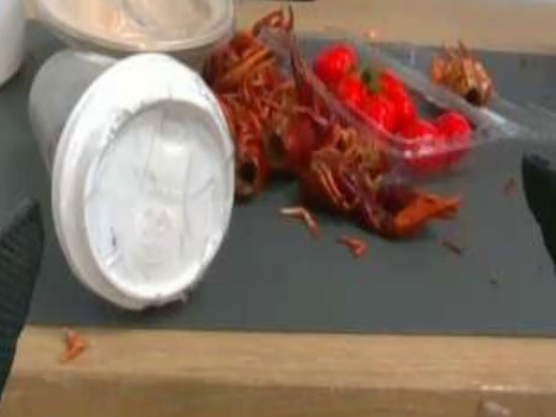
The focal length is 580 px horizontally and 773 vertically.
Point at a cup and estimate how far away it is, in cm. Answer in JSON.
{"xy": [131, 183], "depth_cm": 24.5}
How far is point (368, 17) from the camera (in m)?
0.736
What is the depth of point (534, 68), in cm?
61.5
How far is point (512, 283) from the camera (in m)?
0.309
